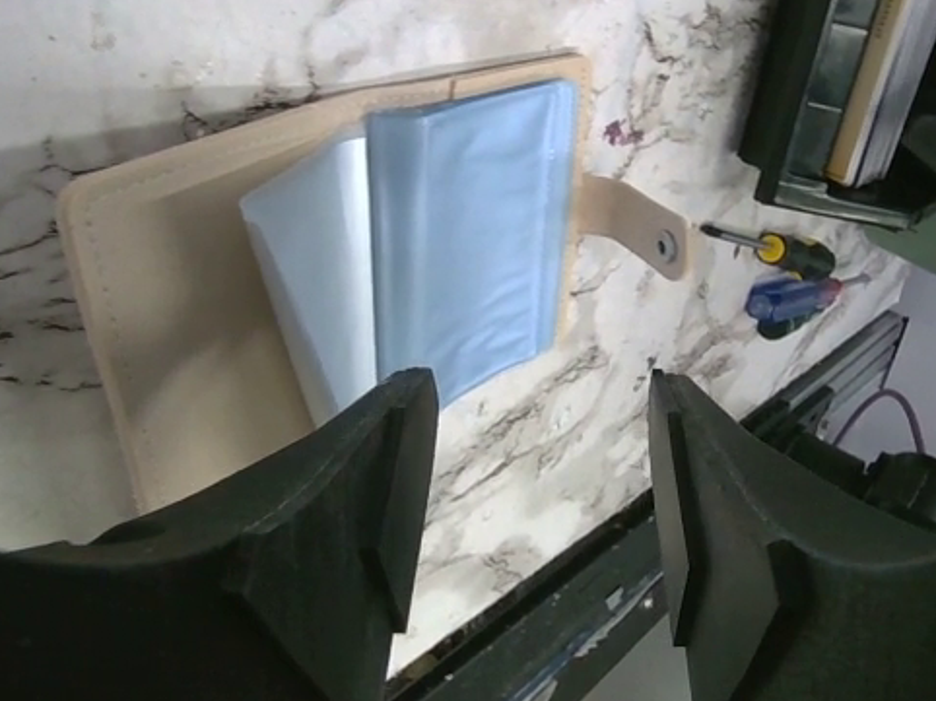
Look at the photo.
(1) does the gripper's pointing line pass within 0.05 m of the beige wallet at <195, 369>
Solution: No
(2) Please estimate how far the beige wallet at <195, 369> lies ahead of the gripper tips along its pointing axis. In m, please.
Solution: 0.016 m
